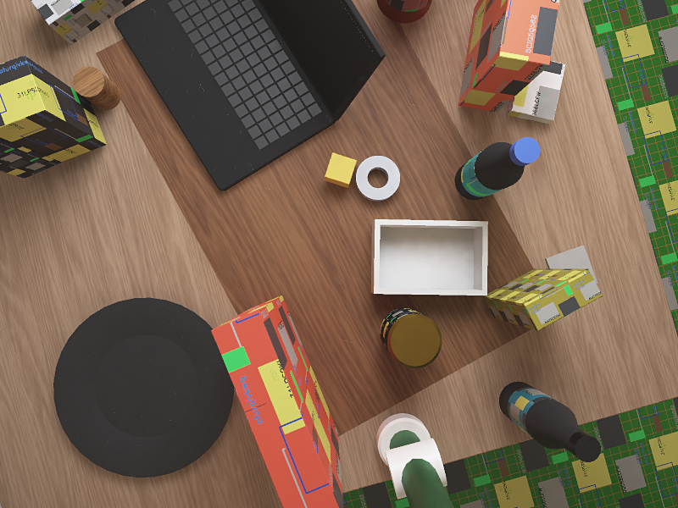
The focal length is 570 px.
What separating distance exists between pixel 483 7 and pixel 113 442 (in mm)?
838

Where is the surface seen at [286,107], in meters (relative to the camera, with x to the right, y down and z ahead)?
(-0.080, -0.222, 0.863)

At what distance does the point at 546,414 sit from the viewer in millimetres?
723

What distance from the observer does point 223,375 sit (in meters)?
0.852

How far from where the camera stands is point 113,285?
0.863 metres

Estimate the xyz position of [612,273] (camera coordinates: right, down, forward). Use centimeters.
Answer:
(42.5, 3.0, 88.4)

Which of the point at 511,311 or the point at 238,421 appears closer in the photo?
the point at 511,311

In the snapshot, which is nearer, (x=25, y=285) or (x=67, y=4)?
(x=67, y=4)

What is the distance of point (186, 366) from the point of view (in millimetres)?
859

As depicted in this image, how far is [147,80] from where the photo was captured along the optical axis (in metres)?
0.871

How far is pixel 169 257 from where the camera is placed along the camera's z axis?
0.866 metres

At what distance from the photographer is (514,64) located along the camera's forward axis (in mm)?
694

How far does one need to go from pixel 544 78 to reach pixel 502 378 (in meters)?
0.464

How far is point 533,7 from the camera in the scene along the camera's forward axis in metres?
0.678

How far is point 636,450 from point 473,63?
4.289 ft

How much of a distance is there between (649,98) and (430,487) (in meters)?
1.441

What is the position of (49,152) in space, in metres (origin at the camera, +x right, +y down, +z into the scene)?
(-0.413, -0.145, 0.811)

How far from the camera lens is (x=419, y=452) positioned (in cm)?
72.5

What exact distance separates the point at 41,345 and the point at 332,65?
0.599 metres

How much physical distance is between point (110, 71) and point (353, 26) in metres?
0.404

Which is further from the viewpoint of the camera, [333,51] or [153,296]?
[153,296]
